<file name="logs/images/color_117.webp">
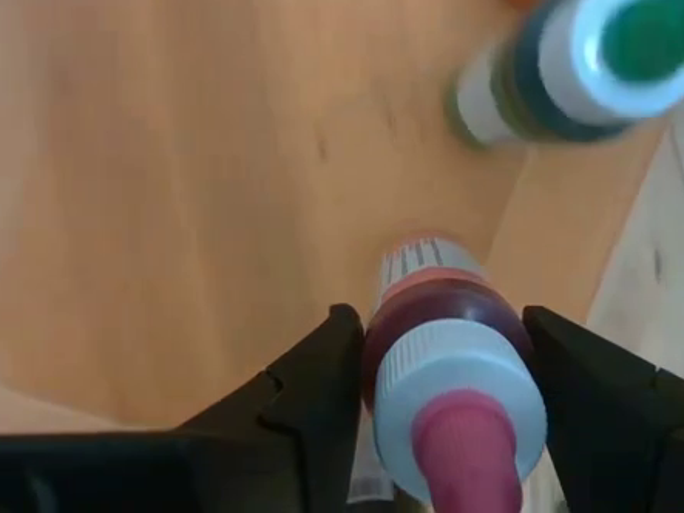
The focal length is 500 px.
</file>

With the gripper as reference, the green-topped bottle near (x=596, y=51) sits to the right.
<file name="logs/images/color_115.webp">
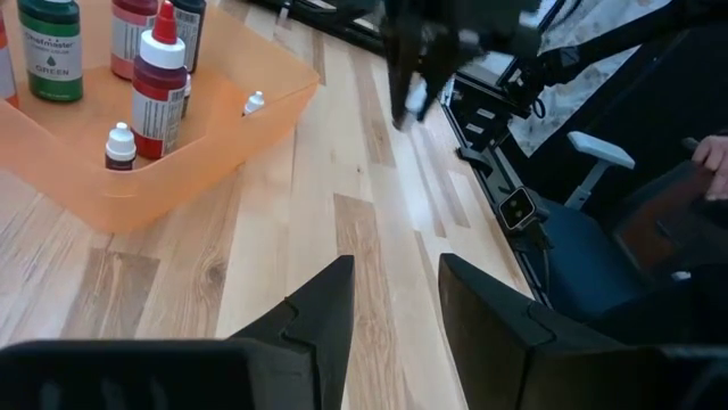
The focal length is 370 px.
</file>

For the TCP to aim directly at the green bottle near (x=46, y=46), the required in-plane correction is 0.25 m left and 0.08 m up.
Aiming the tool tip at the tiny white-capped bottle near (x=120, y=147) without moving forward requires 0.18 m left and 0.01 m up.
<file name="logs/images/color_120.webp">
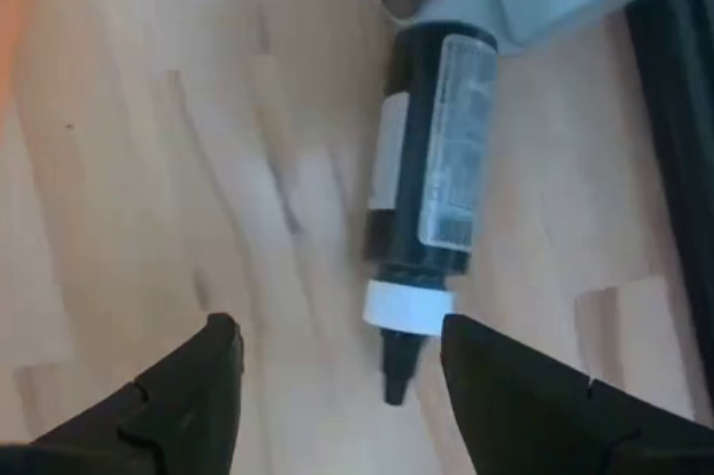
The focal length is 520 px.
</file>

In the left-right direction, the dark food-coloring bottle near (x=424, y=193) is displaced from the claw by 0.03 m right.
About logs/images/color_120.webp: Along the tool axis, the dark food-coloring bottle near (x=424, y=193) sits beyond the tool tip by 0.06 m.
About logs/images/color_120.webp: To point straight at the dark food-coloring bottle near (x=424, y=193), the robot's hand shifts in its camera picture up.
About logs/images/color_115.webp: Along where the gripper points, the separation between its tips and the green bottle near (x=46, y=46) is 0.20 m.
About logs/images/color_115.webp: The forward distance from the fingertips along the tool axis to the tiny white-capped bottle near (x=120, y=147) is 0.16 m.
